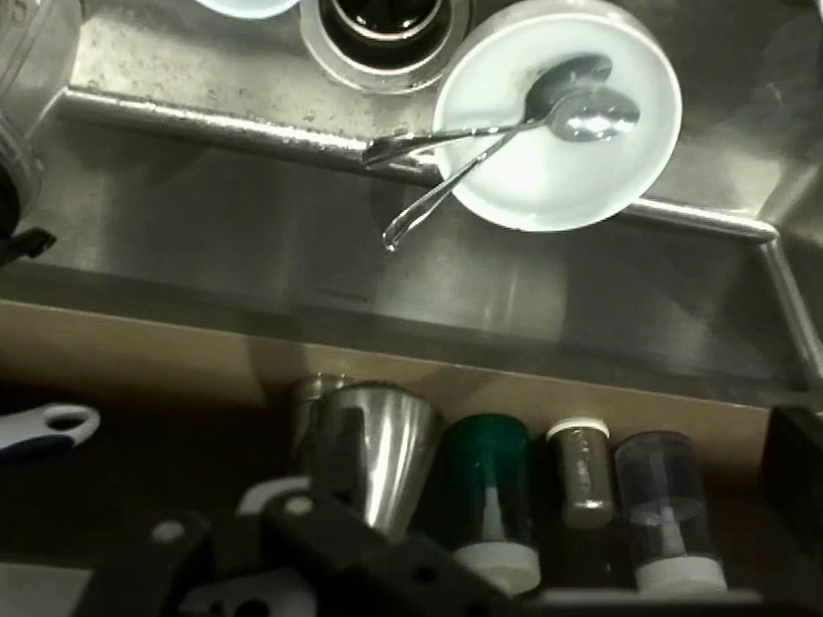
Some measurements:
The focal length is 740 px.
Does the metal cylinder near [580, 433] need to move down or up in the image so that it reaches the handle near [419, 209]?
A. up
B. down
-> A.
in the frame, does the handle near [419, 209] sit left or right of the metal cylinder near [580, 433]?
A. right
B. left
-> B.
If the fingers spread to 1.9 cm, is the metal cylinder near [580, 433] narrow enough for them?
A. No
B. Yes
-> A.
